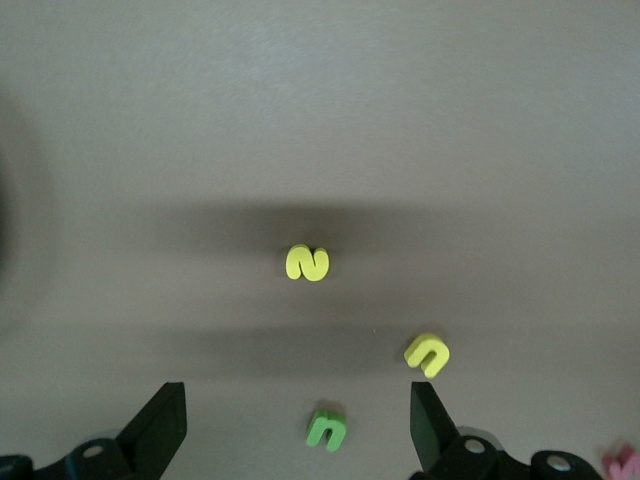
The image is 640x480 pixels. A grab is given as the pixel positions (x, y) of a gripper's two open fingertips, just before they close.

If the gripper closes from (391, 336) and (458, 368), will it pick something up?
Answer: Yes

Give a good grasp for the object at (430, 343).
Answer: [[393, 371], [457, 333]]

